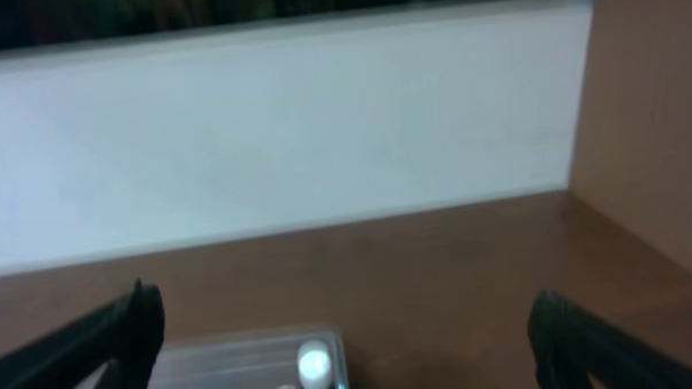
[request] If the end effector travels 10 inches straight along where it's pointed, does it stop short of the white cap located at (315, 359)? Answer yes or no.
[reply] No
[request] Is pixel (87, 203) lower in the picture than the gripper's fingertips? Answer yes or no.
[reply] No
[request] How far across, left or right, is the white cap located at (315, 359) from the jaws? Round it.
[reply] Left by 3 centimeters
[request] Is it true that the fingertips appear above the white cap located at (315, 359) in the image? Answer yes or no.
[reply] Yes
